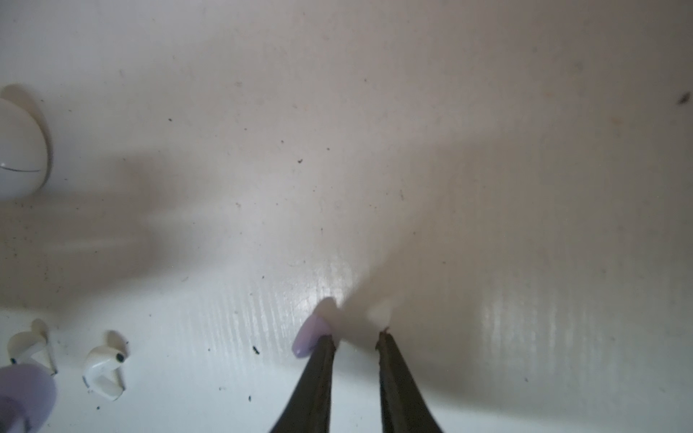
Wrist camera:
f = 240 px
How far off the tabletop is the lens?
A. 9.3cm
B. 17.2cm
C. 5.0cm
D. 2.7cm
A
